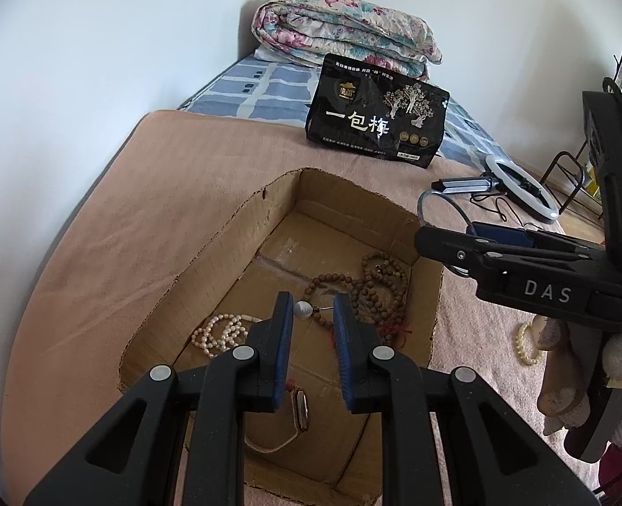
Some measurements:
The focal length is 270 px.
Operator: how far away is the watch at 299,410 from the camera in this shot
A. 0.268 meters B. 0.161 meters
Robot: B.
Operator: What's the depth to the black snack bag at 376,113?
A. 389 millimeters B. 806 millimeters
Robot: A.
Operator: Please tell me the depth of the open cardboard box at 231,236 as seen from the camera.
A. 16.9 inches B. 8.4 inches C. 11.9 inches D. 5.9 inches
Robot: B.
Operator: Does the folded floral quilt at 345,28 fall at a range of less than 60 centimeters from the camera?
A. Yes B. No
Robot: B.
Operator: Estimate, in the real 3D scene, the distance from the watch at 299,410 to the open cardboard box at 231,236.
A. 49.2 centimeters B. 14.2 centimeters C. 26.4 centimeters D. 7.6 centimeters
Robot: B.
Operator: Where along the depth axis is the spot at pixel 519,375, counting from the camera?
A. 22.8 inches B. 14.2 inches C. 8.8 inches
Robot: C.
